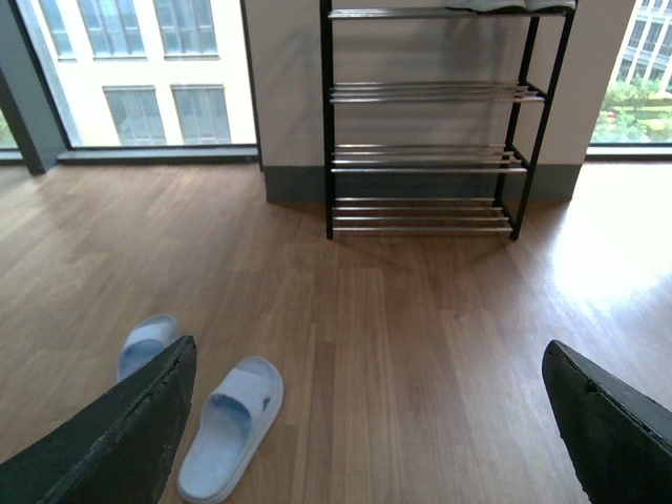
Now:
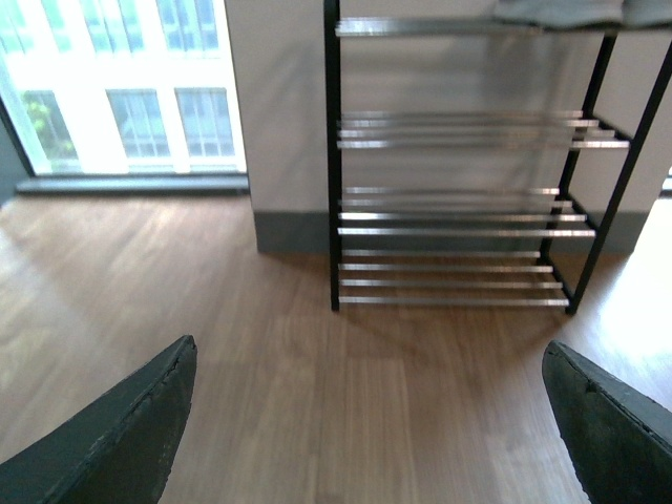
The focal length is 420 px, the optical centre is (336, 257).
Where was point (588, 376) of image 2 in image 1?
on the gripper
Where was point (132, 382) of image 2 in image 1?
on the gripper
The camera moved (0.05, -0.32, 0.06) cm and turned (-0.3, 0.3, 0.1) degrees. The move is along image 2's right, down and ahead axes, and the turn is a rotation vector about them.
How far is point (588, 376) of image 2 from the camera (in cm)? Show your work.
In image 1: it moves with the camera, so can't triangulate
Depth ≈ 8.3 cm
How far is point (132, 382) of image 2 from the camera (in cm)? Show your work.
In image 1: it moves with the camera, so can't triangulate
Depth ≈ 7.9 cm
